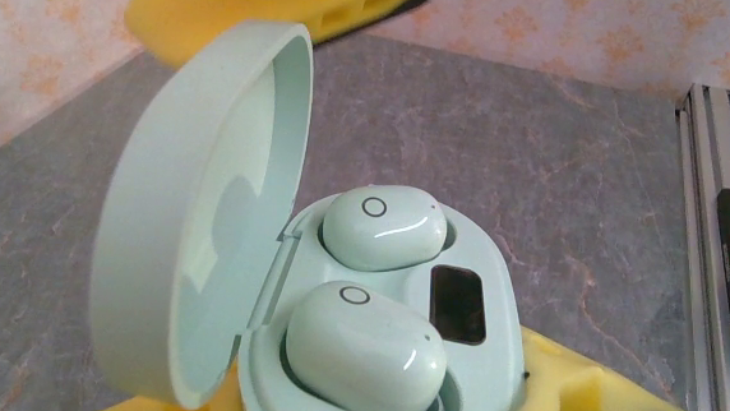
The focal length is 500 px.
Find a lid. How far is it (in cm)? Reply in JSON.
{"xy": [195, 139], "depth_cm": 4.8}
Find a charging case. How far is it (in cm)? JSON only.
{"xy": [204, 263], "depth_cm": 7.3}
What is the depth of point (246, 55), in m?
0.06
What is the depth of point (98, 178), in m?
0.52
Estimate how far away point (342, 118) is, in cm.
60.0
